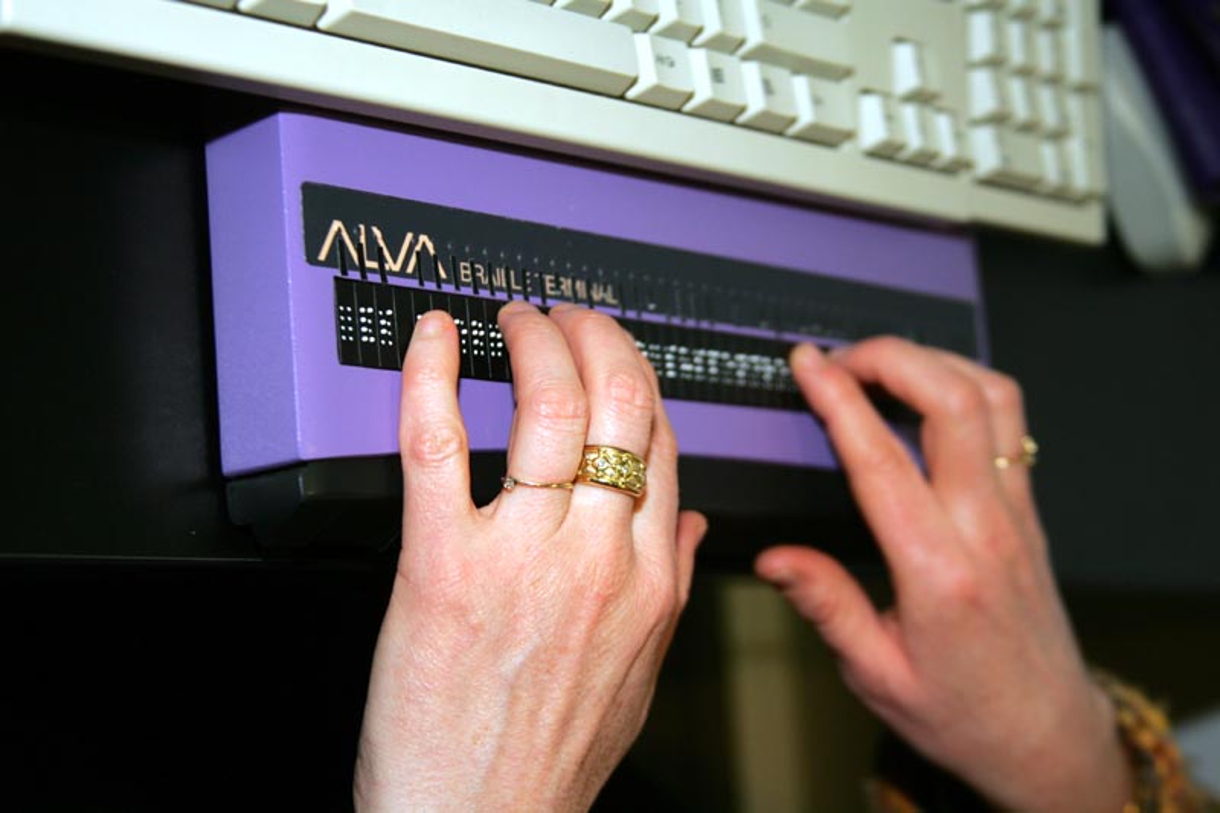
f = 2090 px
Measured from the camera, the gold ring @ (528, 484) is 55.1 centimeters away.
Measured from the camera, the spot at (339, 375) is 54.2 centimeters away.
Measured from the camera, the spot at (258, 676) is 64.5 centimeters away.
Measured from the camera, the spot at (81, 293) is 54.8 centimeters away.
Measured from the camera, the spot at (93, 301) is 55.0 centimeters away.
